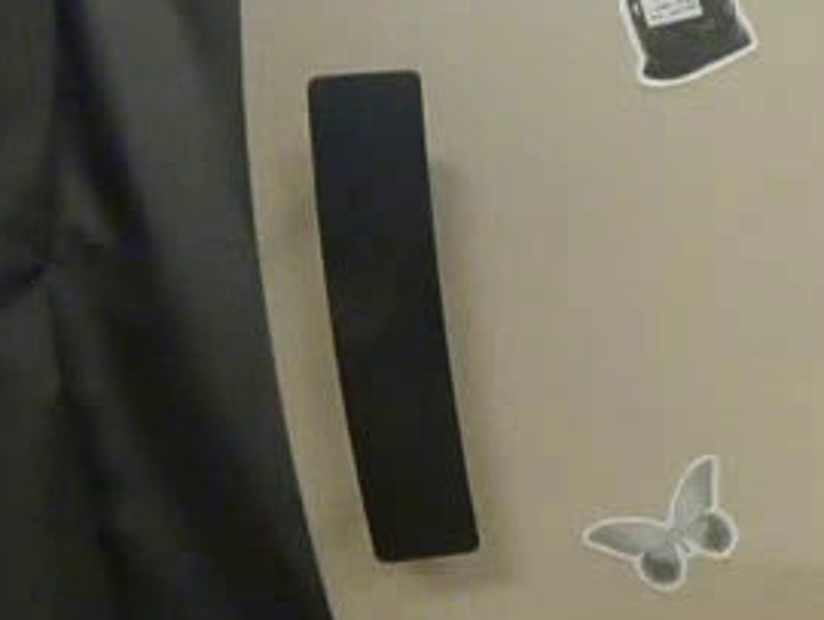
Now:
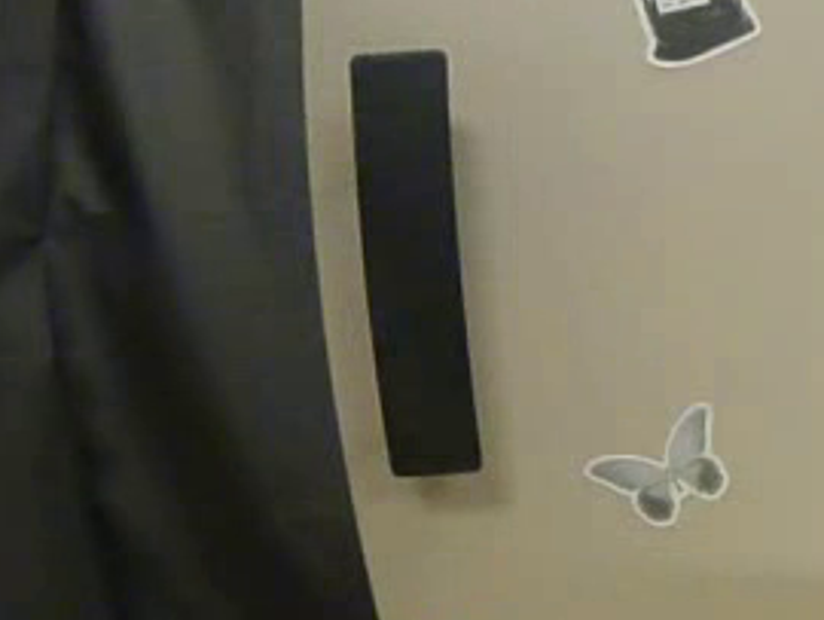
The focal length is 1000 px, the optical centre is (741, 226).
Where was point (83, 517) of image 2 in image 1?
[95, 544]
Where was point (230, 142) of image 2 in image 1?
[231, 168]
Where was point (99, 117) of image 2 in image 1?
[100, 145]
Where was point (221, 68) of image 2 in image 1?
[220, 94]
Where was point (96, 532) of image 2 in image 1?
[108, 559]
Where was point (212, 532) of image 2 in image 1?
[223, 558]
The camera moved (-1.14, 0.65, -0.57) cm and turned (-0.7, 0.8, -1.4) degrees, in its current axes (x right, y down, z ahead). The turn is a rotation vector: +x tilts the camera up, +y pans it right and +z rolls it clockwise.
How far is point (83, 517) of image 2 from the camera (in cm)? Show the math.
Match in image 1: (95, 544)
Lens distortion: too large to triangulate
Estimated depth ~ 85.9 cm
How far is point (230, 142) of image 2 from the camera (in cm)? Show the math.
Match in image 1: (231, 168)
Lens distortion: too large to triangulate
Estimated depth ~ 95.8 cm
